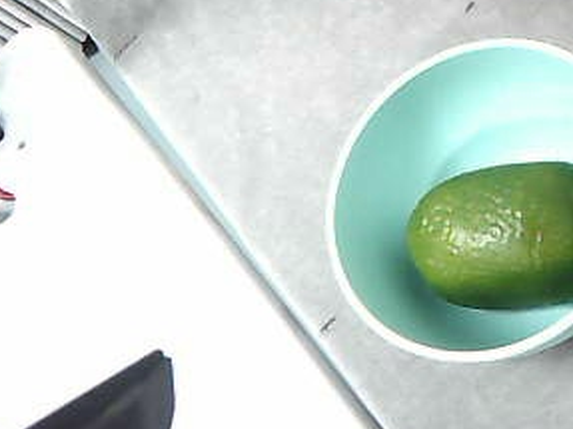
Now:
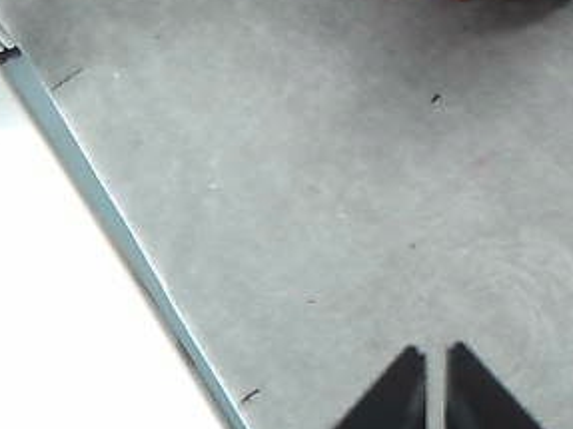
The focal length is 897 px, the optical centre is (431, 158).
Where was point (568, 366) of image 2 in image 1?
out of view
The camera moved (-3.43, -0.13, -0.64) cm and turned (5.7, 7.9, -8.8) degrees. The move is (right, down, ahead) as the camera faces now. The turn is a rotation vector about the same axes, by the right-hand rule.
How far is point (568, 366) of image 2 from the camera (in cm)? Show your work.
Match in image 1: out of view, so can't triangulate
Depth by eye ≈ 34.7 cm
